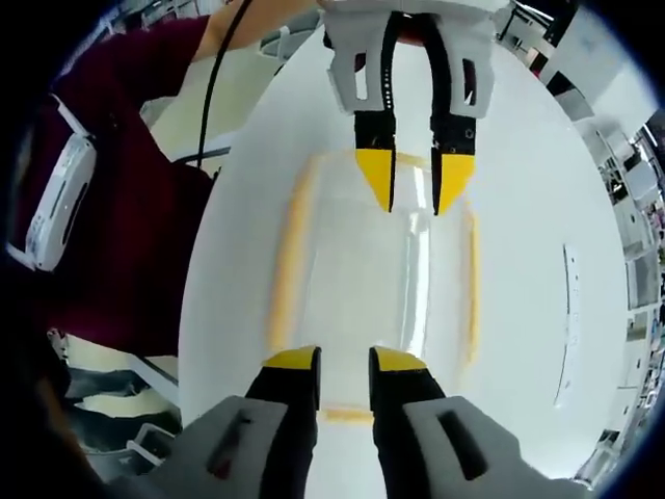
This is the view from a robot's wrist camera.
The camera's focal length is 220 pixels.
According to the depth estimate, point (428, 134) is 11.0 in from the camera.
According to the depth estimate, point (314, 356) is 3.7 in from the camera.
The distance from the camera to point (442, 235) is 9.2 in.
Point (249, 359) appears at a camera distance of 7.4 in.
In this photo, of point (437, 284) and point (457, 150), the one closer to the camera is point (457, 150).
